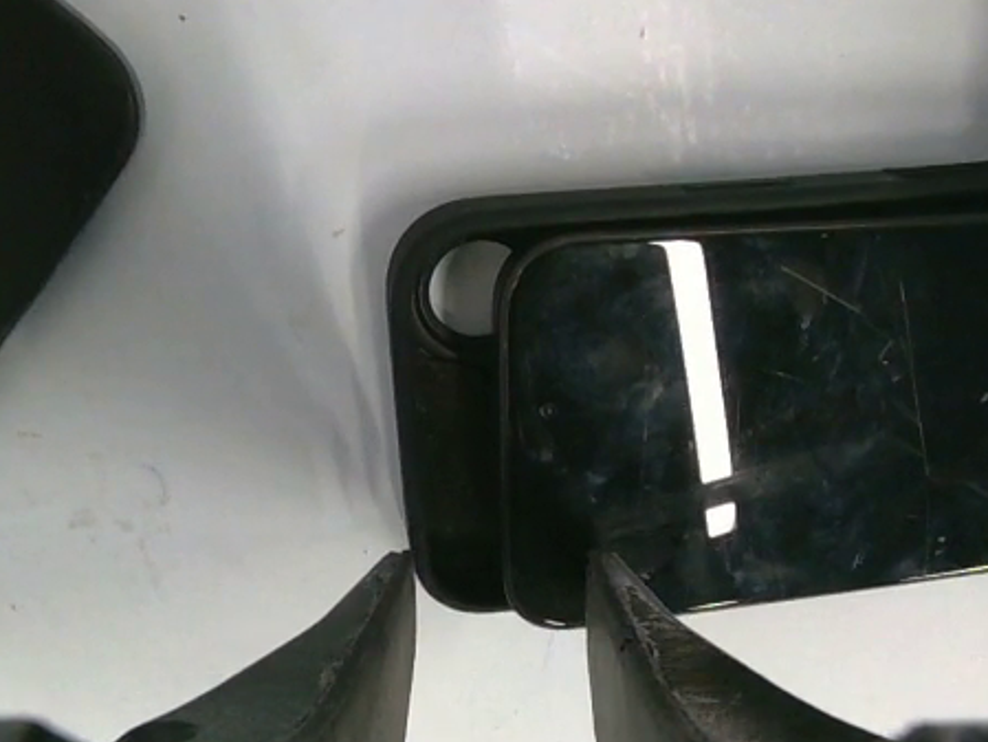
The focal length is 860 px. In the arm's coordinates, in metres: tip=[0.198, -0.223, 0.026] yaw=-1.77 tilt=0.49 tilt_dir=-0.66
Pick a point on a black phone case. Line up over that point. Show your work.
Black phone case: pixel (454, 450)
Where the gripper would land: (498, 559)
Offset right in the image: about -0.004 m
Offset up in the image: about 0.016 m
Image right, in the arm's axes = (cos(yaw), sin(yaw)) = (cos(-1.77), sin(-1.77)) = (-0.198, -0.980)
Image up, in the arm's axes = (-sin(yaw), cos(yaw)) = (0.980, -0.198)
Move = offset right * image right + offset up * image up = -0.004 * (-0.198, -0.980) + 0.016 * (0.980, -0.198) = (0.016, 0.001) m
Target = tip + move = (0.198, -0.223) + (0.016, 0.001) = (0.214, -0.222) m
Length of the move = sqrt(0.016^2 + 0.001^2) = 0.016 m
Lined up before the move (within 0.02 m)? 0.016 < 0.02, so yes
